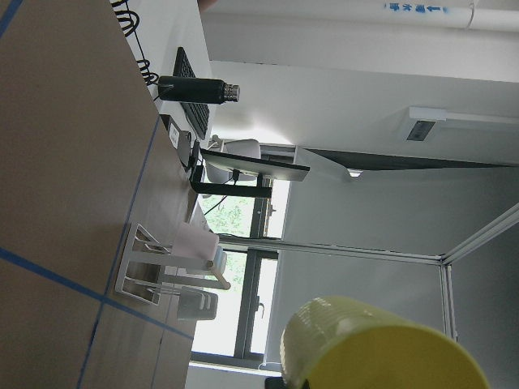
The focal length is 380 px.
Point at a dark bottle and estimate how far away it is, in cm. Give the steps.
Pixel: (186, 89)
Edge pixels: (158, 87), (238, 93)
Span in the image = sqrt((238 - 158)^2 + (93 - 87)^2) = 80 px
True span ≈ 22.7 cm
Depth = focal length * true span / span in the image = 380 * 22.7 / 80 = 107.8 cm
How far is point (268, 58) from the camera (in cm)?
234.4
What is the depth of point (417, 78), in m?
2.288
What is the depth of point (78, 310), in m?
0.571
